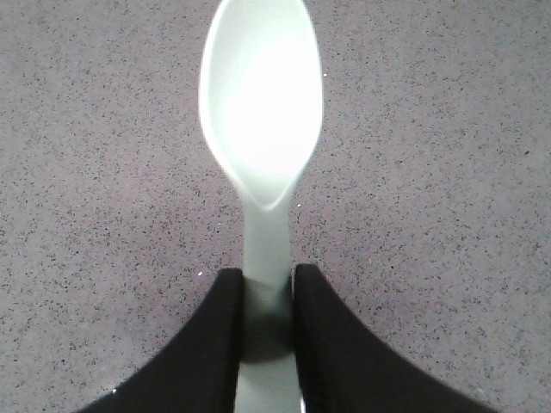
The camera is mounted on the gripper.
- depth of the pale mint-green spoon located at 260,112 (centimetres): 11.1
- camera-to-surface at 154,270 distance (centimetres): 37.2
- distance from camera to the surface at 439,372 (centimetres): 35.4
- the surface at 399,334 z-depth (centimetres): 36.3
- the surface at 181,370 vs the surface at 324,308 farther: surface at 324,308
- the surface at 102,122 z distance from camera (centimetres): 41.9
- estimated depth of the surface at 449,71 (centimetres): 45.5
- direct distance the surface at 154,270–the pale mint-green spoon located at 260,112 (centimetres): 29.3
